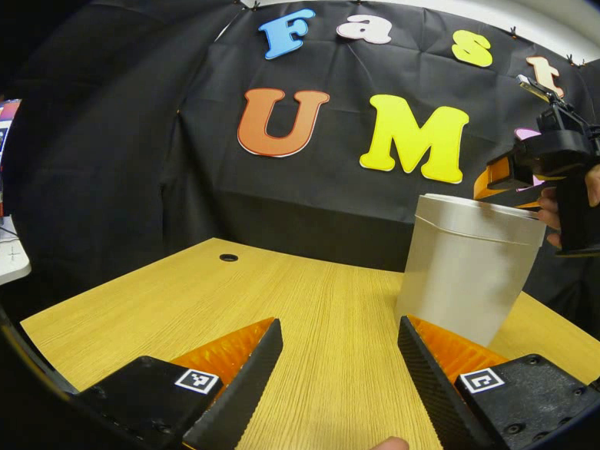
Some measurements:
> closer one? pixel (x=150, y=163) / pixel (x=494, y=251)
pixel (x=494, y=251)
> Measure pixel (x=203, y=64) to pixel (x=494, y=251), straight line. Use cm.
106.6
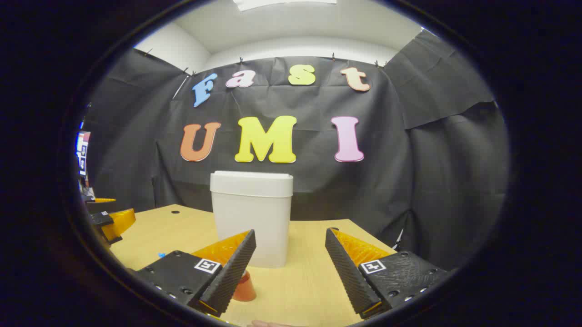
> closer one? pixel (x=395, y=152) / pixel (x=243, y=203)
pixel (x=243, y=203)
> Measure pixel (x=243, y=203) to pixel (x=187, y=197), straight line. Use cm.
76.4
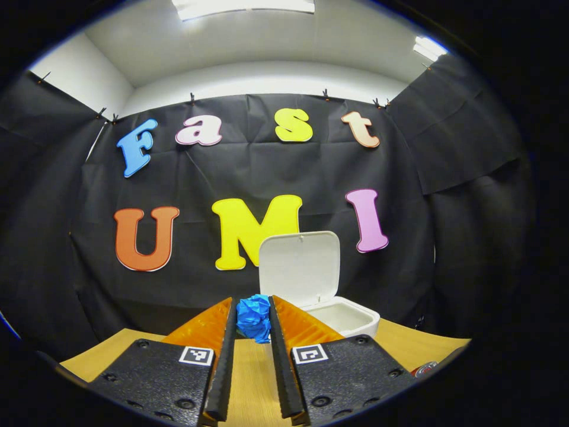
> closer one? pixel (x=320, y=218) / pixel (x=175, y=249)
pixel (x=175, y=249)
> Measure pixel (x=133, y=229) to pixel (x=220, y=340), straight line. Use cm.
68.7
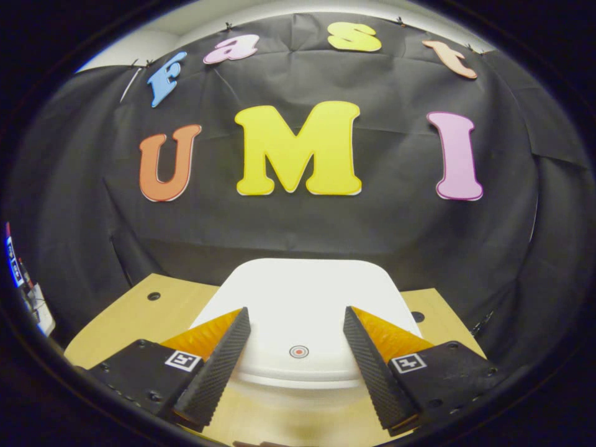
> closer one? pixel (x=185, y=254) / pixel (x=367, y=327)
pixel (x=367, y=327)
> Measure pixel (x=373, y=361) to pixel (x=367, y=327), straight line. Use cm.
4.1
